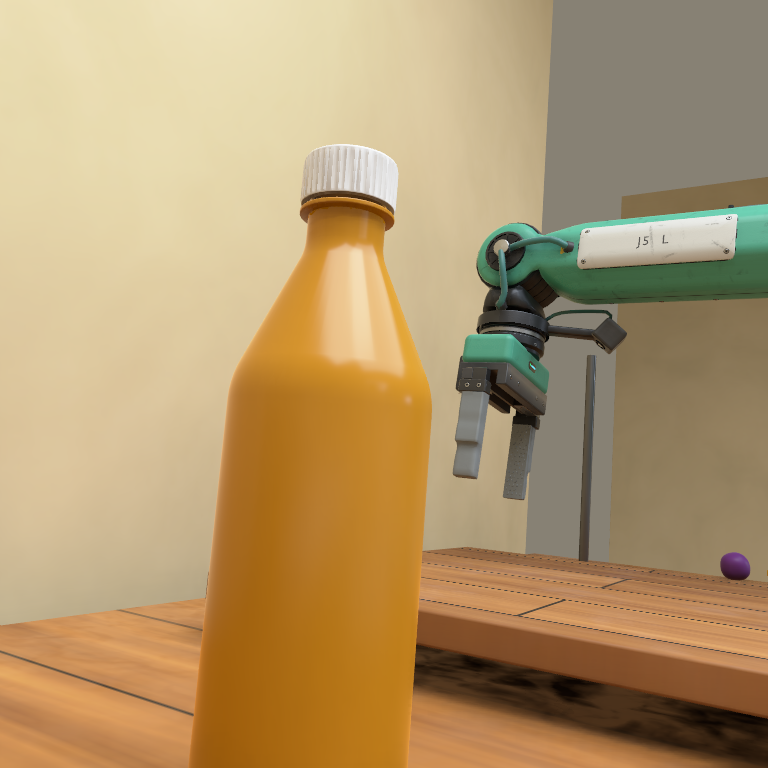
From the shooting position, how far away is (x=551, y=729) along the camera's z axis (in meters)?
0.35

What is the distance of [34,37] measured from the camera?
577 mm

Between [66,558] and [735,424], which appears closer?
[66,558]

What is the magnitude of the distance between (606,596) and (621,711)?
0.13 metres

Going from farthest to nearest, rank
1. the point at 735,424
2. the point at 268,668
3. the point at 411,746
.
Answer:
the point at 735,424
the point at 411,746
the point at 268,668

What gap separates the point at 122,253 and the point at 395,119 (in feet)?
1.82

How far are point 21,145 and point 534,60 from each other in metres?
1.29

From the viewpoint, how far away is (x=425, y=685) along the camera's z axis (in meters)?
0.41

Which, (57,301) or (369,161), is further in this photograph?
(57,301)

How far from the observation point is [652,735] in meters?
0.36

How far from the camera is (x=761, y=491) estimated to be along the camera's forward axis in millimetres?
3296

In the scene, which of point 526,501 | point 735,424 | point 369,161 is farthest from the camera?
point 735,424

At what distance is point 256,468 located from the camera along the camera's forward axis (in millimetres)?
205

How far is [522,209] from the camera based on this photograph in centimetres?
151.0

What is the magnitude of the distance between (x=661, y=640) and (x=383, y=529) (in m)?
0.23

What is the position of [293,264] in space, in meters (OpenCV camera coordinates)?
(-0.107, -0.142, 0.858)

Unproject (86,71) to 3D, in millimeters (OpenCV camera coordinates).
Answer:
(-254, -267, 617)

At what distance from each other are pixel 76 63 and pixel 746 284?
1.911 ft

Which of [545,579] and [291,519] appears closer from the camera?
[291,519]

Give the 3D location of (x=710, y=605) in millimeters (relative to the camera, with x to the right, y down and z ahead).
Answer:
(230, 156, 509)

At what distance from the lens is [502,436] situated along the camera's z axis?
1413 mm

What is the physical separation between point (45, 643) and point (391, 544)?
0.33m

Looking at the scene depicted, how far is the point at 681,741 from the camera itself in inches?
13.86
